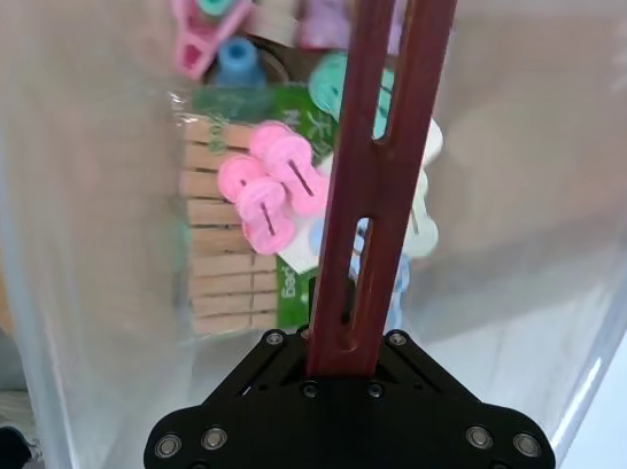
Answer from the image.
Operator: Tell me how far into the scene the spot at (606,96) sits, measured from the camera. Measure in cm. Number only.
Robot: 30
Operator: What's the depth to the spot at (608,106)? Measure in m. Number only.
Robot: 0.30
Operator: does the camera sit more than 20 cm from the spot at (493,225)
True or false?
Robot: true
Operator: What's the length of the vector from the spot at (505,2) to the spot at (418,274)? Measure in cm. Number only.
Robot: 19
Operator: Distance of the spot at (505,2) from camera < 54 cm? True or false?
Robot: true
